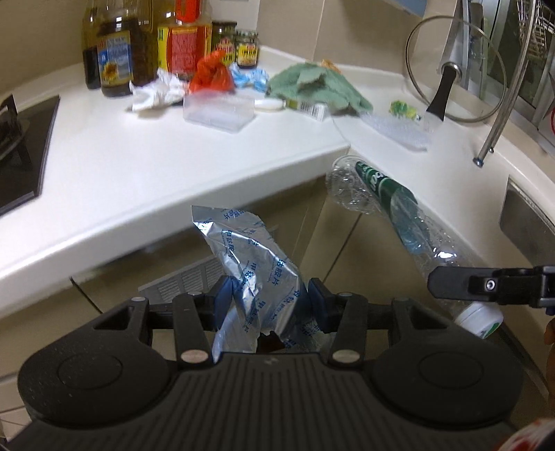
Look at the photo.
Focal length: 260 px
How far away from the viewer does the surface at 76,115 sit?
33.0 centimeters
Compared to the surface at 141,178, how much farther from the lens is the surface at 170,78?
10.0 centimeters
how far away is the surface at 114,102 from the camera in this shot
36.9 centimeters
